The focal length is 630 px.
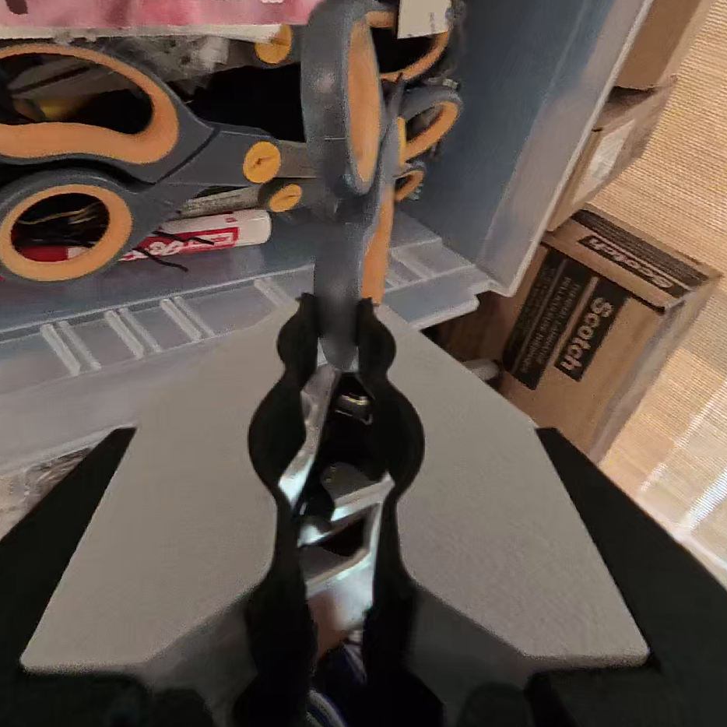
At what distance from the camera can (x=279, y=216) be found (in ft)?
1.062

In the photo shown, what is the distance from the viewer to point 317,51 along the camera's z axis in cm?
12.7

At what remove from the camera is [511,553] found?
7.6cm

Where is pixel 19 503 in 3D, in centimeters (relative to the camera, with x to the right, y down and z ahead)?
(-17.5, 7.1, 31.2)

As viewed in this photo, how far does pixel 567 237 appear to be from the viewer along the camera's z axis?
48.4cm

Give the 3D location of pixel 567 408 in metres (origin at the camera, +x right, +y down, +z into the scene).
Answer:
(0.168, 0.037, 0.526)

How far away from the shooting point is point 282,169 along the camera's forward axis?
0.861 feet

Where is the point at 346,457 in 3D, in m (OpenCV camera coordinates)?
(-0.015, 0.074, 0.496)

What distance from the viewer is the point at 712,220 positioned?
2.032ft

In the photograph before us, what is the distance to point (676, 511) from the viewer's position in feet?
2.322

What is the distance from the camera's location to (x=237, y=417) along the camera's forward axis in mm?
97

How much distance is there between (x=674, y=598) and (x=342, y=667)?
818 mm

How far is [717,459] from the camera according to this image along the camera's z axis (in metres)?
0.665
